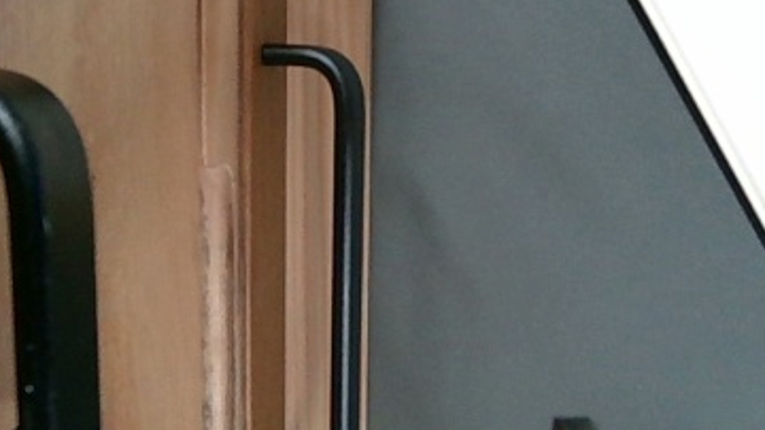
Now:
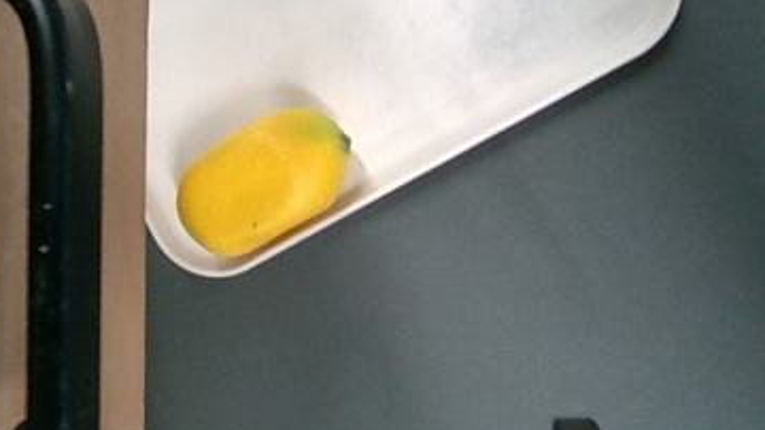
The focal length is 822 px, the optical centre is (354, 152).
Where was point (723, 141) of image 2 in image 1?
out of view
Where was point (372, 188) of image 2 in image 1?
out of view
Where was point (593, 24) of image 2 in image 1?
out of view
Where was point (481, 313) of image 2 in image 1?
out of view
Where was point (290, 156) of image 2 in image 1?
out of view
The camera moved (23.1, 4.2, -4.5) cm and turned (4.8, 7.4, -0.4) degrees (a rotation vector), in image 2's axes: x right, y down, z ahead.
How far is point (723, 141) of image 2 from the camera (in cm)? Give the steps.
Same point in image 1: out of view, so can't triangulate
Estimated depth ≈ 34.7 cm
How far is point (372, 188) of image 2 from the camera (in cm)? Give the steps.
Same point in image 1: out of view, so can't triangulate
Estimated depth ≈ 37.8 cm
